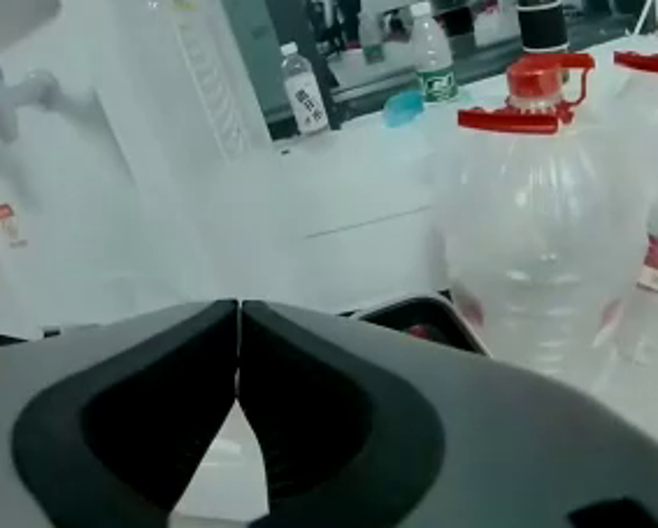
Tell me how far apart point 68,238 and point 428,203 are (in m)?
0.535

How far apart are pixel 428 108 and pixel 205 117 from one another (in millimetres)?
456

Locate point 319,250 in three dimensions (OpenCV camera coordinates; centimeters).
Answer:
(-1.6, -2.4, 64.8)

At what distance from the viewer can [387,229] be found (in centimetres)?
62.5

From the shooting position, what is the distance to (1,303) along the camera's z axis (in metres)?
0.273

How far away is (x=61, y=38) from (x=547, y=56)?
49.1 centimetres

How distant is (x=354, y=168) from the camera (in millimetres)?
636

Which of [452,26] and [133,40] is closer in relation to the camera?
[133,40]

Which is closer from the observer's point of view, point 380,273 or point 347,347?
point 347,347

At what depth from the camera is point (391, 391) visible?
0.236 feet

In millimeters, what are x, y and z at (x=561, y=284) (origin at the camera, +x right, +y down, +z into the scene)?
(271, 38, 407)

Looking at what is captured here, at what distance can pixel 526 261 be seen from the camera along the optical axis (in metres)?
0.412

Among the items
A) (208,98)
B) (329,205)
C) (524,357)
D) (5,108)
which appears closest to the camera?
(5,108)

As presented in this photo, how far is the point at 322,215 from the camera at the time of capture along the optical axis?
0.637 meters

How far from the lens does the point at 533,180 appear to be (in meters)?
0.369

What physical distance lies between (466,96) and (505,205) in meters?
0.436

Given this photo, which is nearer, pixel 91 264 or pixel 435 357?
pixel 435 357

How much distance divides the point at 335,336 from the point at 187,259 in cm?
15.5

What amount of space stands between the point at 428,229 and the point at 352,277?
0.518ft

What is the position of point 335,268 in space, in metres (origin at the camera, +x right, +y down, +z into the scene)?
(0.013, 0.009, 0.654)

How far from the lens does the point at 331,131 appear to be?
76.3 centimetres

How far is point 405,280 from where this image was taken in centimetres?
65.1

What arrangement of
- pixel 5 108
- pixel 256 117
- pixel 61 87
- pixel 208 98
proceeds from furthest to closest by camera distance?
pixel 256 117 > pixel 208 98 > pixel 61 87 > pixel 5 108
